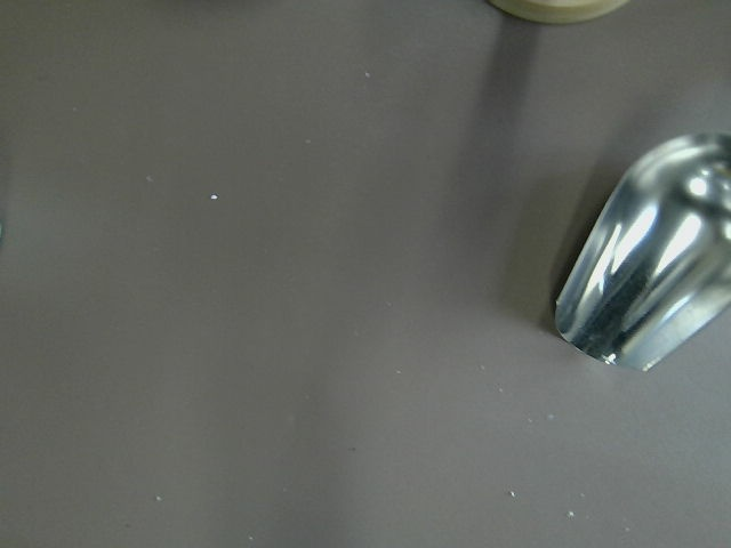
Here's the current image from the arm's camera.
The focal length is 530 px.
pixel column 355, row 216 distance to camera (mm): 340
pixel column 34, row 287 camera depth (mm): 345
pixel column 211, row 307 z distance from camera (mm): 343
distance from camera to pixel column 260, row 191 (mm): 341
